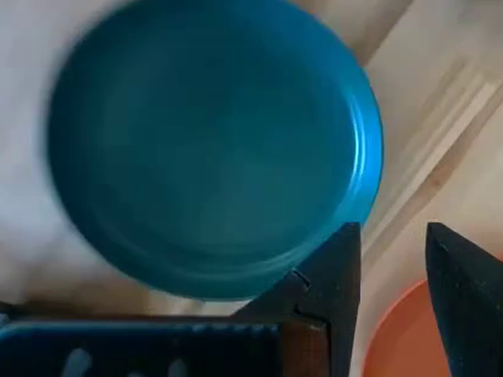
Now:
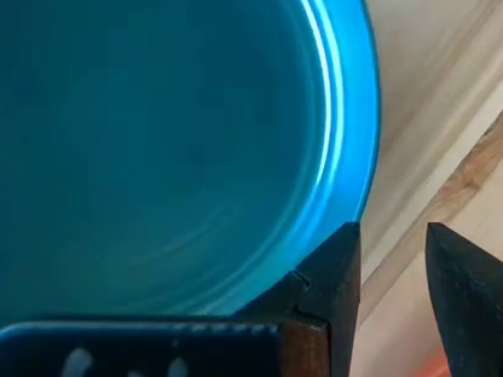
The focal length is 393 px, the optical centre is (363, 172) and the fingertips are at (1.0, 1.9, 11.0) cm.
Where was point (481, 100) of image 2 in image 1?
[441, 138]
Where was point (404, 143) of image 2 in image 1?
[397, 162]
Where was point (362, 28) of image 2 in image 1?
[371, 104]
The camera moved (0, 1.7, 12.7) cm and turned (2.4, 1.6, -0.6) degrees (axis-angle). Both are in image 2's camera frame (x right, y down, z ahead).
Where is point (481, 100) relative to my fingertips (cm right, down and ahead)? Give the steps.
Same point in image 1: (441, 138)
Lens distortion: small
Corrected for the turn = (441, 138) rotated by (-2.4, -1.6, 0.6) degrees = (430, 155)
Shift in y = 155 − 100 = 55 px
Pixels from centre = 155 − 172 = -17 px
Depth = (focal length × move down − pixels from centre × move ahead) ÷ shift = (393 × 1.7 − (-17) × 12.7) ÷ 55 = (668.1 − (-215.9)) ÷ 55 = 884 ÷ 55 = 16.1 cm
Right of the camera = (x − centre x) × depth ÷ focal length = (481 − 363) × 16.1 ÷ 393 = 4.8 cm
Down from the camera = (y − centre y) × depth ÷ focal length = (100 − 172) × 16.1 ÷ 393 = -2.9 cm
Offset = (right, down, depth) − fingertips = (4.8, -2.9, 16.1) − (1.0, 1.9, 11.0) = (3.8, -4.8, 5.1) cm
Is that point where the fingertips would close? no
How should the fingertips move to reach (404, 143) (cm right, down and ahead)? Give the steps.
Same point in image 1: (397, 162)
Lens distortion: small
Corrected for the turn = (397, 162) rotated by (-2.4, -1.6, 0.6) degrees = (386, 179)
Shift in y = 179 − 143 = 36 px
Pixels from centre = 179 − 172 = 7 px
Depth = (focal length × move down − pixels from centre × move ahead) ÷ shift = (393 × 1.7 − 7 × 12.7) ÷ 36 = (668.1 − 88.9) ÷ 36 = 579.2 ÷ 36 = 16.1 cm
Right of the camera = (x − centre x) × depth ÷ focal length = (404 − 363) × 16.1 ÷ 393 = 1.7 cm
Down from the camera = (y − centre y) × depth ÷ focal length = (143 − 172) × 16.1 ÷ 393 = -1.2 cm
Offset = (right, down, depth) − fingertips = (1.7, -1.2, 16.1) − (1.0, 1.9, 11.0) = (0.7, -3.1, 5.1) cm
Is that point where the fingertips would close? no
